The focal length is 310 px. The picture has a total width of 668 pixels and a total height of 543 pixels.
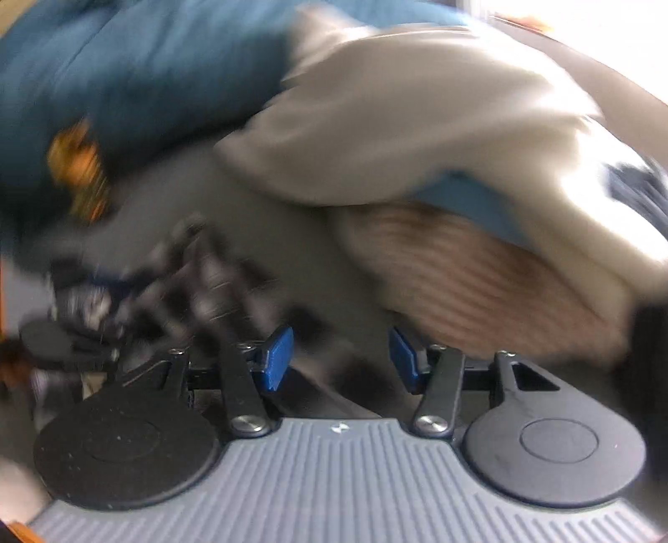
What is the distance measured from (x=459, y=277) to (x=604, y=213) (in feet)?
0.371

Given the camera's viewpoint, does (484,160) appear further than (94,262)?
No

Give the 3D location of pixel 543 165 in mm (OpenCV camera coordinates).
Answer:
(126, -71, 154)

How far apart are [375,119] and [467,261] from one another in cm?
11.3

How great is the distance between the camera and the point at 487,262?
193 millimetres

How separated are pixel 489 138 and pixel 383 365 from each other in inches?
6.76

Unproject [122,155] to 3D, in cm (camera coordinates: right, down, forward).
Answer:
(-33.2, -19.1, 36.3)

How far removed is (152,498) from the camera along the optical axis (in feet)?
0.115

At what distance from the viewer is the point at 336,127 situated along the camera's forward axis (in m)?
0.201

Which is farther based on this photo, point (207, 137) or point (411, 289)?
point (207, 137)

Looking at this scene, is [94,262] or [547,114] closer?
[547,114]

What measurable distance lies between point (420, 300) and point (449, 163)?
0.091 m

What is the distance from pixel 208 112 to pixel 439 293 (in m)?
0.424

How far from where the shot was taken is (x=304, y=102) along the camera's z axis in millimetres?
242

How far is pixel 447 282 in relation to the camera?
0.202 m

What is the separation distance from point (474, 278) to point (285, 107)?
23.6 cm

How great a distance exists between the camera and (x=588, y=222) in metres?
0.143

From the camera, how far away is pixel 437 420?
0.201 feet

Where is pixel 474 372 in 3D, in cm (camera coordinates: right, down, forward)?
(4.2, 2.9, 8.7)

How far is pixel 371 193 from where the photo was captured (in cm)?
19.9

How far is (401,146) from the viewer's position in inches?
6.97

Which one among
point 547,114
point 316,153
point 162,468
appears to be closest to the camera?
point 162,468

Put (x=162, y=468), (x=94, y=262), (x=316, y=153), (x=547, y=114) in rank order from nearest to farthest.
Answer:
1. (x=162, y=468)
2. (x=547, y=114)
3. (x=316, y=153)
4. (x=94, y=262)
